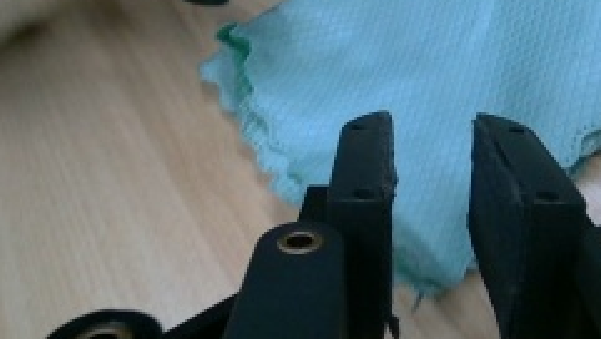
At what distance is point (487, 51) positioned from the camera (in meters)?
0.167

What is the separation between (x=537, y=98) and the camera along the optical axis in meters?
0.150

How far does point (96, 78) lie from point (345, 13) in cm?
10.7

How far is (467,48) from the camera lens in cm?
17.1

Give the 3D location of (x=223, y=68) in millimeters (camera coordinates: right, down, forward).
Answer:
(-26, -36, 196)

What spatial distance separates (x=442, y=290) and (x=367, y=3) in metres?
0.109

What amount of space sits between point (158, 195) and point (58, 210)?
0.037 meters

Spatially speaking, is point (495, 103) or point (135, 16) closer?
point (495, 103)

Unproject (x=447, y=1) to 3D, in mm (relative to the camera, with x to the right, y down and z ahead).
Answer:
(52, -60, 184)

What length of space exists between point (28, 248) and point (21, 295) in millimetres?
17

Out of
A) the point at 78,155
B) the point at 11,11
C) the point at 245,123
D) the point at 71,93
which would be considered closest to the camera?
the point at 245,123

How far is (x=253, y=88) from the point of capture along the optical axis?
0.610 feet

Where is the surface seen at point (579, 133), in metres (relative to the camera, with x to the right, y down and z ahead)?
(0.076, -0.010, 0.137)

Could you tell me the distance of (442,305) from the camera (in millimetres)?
129

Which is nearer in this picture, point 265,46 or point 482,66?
point 482,66

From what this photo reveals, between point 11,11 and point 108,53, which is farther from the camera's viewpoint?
point 11,11

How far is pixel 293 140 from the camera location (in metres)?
0.172

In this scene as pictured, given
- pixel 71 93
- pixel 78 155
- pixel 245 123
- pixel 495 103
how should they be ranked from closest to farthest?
pixel 495 103
pixel 245 123
pixel 78 155
pixel 71 93

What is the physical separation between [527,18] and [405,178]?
7.1 centimetres

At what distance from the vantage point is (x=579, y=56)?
0.152m

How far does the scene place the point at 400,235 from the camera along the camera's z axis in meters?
0.133

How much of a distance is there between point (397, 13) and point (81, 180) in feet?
0.408

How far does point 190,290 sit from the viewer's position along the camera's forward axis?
159mm
